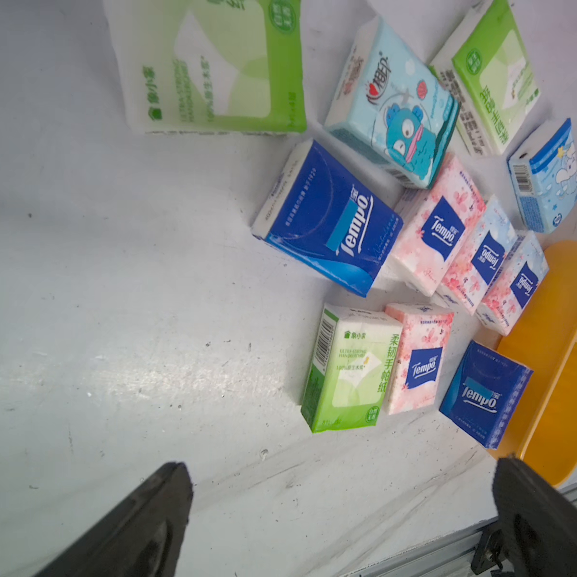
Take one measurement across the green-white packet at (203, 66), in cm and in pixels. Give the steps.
Actual size ≈ 7.0 cm
Opposite edges: (118, 66), (301, 66)
Size in pixels = 301 - 118 = 183 px
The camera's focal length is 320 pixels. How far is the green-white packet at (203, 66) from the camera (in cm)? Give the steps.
Distance = focal length × actual size / size in pixels = 320 × 7.0 / 183 = 12.2 cm
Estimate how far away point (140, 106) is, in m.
0.12
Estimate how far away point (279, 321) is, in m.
0.20
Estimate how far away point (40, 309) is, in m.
0.14
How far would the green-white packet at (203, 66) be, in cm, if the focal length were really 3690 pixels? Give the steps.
Distance = focal length × actual size / size in pixels = 3690 × 7.0 / 183 = 141.1 cm
